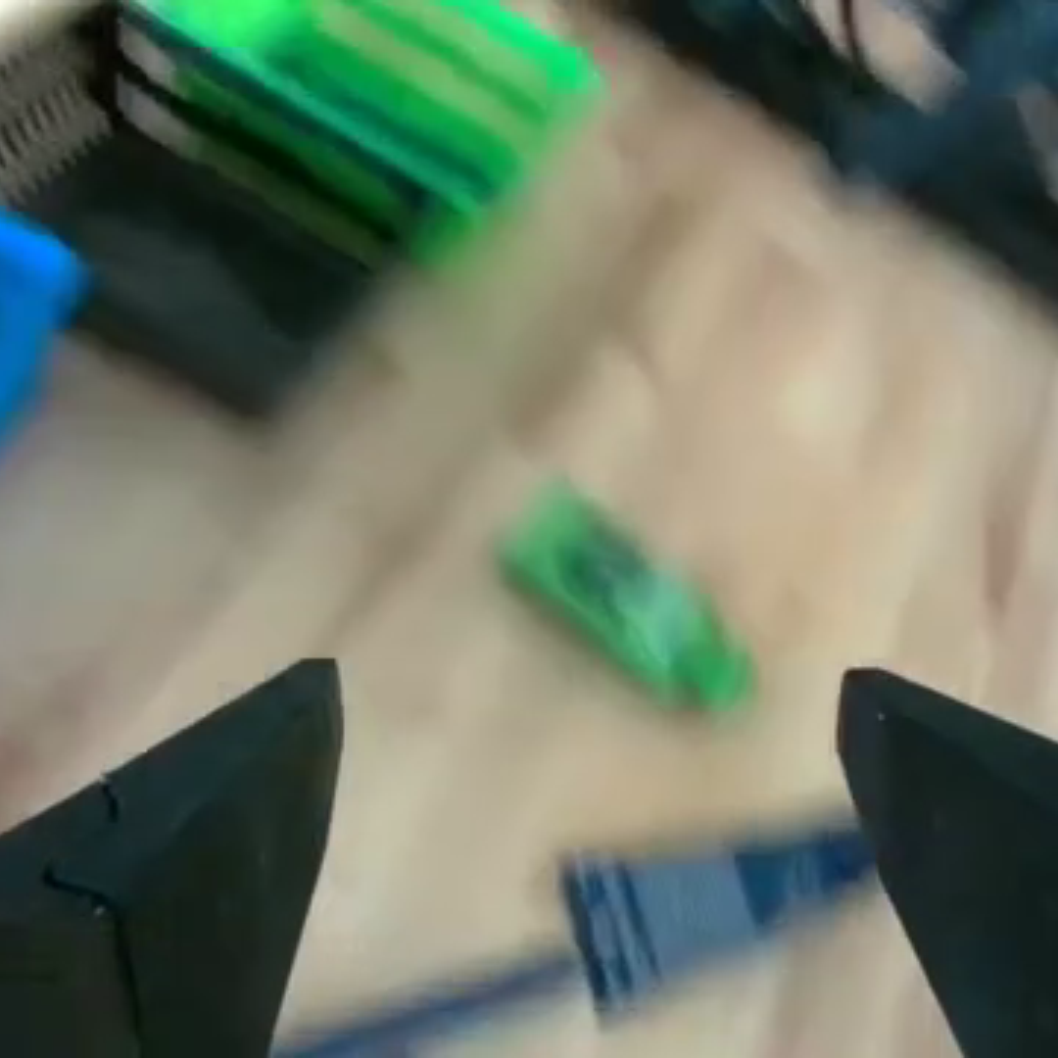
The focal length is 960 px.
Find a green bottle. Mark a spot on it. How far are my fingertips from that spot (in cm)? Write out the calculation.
Where the fingertips would meet: pixel (596, 705), depth: about 11.0 cm
Green bottle: pixel (621, 598), depth: about 32.7 cm
Forward = object depth - fingertip depth = 32.7 - 11.0 = 21.7 cm
Right of the fingertips: about 2.9 cm
Down from the fingertips: about 0.1 cm
Straight-line distance = sqrt(forward^2 + right^2 + down^2) = sqrt(21.7^2 + 2.9^2 + 0.1^2) = 21.9 cm
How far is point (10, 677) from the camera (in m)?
0.28
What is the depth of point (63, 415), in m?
0.32
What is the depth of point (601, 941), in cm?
29.9
